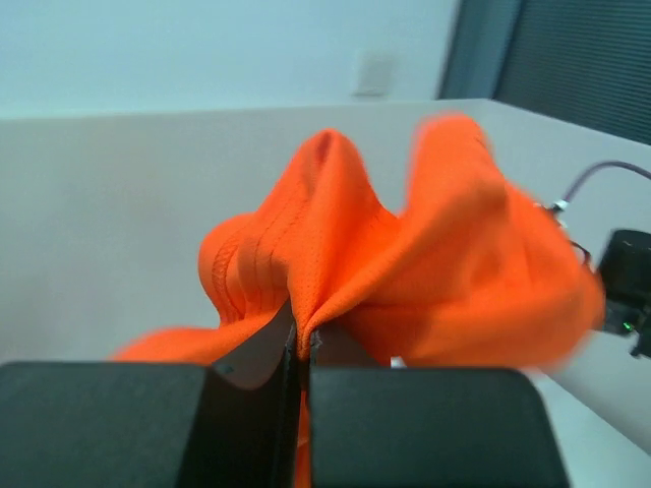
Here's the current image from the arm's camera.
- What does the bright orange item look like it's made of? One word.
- Fabric
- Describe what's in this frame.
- A dark two-fingered gripper is pinching a bunched-up orange cloth, with a pale surface, a light wall and some black hardware with a cable behind it.
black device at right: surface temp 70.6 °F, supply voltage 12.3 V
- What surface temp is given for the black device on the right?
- 70.6 °F
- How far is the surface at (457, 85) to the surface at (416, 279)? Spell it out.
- one hundred one centimetres
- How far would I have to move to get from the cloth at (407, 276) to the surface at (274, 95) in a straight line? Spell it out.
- sixty-four centimetres
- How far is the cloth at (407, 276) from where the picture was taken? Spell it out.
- twelve centimetres
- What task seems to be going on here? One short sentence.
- The gripper seems to be picking up or moving a piece of orange fabric.
